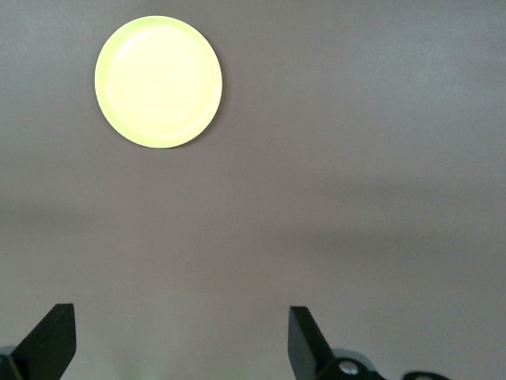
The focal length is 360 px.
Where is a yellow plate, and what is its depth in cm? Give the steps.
Pixel: (158, 75)
Edge pixels: (158, 16), (158, 147)
Size in pixels = 147 - 16 = 131 px
Actual size ≈ 18.6 cm
Distance from the camera = focal length * actual size / size in pixels = 360 * 18.6 / 131 = 51.1 cm
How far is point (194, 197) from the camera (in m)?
0.58
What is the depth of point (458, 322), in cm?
62.3
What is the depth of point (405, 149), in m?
0.55
